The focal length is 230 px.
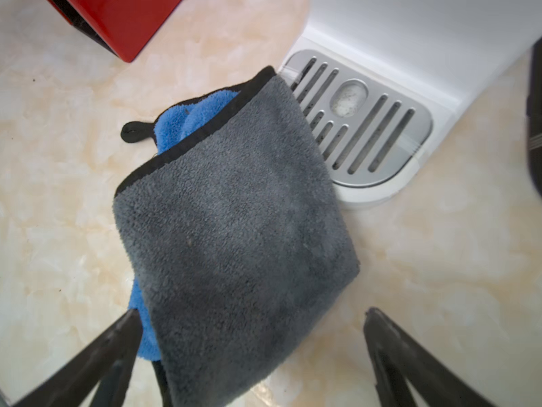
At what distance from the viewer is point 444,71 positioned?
0.451 feet

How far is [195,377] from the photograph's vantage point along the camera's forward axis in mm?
102

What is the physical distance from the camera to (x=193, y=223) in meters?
0.121

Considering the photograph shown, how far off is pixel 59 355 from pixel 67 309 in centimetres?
3.0

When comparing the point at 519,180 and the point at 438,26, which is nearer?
the point at 438,26

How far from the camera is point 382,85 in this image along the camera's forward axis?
6.09 inches

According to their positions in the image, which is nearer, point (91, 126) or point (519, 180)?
point (519, 180)

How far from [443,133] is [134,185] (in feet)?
0.602

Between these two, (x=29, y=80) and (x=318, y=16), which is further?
(x=29, y=80)

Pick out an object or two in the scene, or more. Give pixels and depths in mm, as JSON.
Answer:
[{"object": "cloth", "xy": [234, 218], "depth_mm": 128}]

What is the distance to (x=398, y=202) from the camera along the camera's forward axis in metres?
0.165

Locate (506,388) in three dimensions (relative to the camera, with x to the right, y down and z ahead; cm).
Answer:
(12.8, 9.5, 14.0)

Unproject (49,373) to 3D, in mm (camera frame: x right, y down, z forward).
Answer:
(-166, 119, 161)

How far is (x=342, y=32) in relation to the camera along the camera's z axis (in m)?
0.157

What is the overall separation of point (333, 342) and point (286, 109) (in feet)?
0.460

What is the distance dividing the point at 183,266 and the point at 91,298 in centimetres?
11.8

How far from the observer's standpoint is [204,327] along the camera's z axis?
10.9 cm

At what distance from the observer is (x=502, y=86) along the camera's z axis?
0.174 metres
